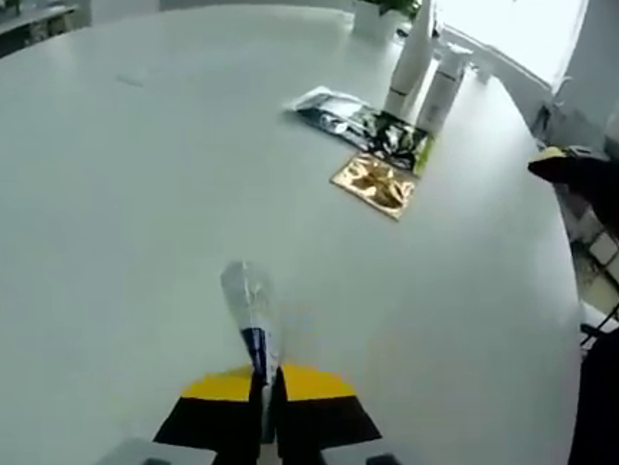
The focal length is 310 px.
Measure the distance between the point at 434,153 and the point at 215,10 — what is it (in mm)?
875

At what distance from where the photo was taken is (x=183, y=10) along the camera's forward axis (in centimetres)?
71.9

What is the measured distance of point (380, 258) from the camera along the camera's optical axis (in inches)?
7.75

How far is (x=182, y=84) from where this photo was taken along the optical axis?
31.0cm

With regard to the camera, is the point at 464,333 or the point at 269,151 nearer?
the point at 464,333

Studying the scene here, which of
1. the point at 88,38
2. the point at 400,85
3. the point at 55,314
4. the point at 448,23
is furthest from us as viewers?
the point at 448,23

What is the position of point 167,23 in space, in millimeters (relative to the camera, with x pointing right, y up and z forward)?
(-327, 517, 559)

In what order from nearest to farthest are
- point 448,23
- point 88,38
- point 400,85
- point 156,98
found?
point 156,98
point 400,85
point 88,38
point 448,23

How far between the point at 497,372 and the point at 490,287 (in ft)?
0.228

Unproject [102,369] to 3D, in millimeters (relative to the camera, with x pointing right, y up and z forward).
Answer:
(-92, -65, 106)

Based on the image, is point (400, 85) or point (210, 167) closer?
point (210, 167)

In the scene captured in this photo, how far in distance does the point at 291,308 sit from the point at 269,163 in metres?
0.126

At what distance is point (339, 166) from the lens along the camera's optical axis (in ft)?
0.841

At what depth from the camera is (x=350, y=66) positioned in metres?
0.493

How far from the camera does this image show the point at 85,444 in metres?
0.080

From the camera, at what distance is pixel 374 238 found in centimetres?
20.7

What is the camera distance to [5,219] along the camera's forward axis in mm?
133

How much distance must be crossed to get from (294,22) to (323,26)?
92 mm

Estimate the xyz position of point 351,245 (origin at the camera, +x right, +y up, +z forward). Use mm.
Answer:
(28, -8, 198)

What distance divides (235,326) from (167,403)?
5.1 cm

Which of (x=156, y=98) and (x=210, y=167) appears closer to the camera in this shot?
(x=210, y=167)

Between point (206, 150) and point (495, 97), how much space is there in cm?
100.1

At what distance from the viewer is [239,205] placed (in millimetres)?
198
